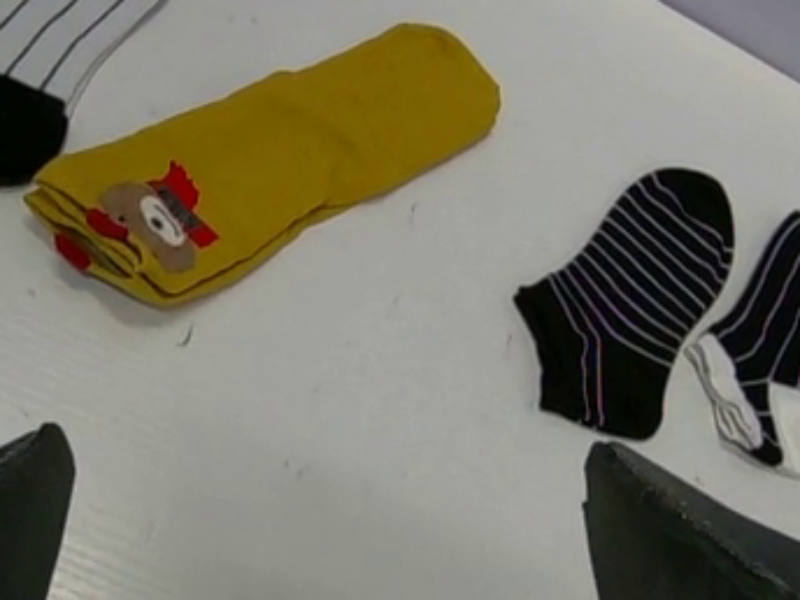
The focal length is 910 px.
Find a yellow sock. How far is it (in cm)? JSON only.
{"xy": [170, 210], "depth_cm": 42.2}
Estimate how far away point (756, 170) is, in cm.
59.3
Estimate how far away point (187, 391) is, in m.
0.403
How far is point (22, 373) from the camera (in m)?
0.381
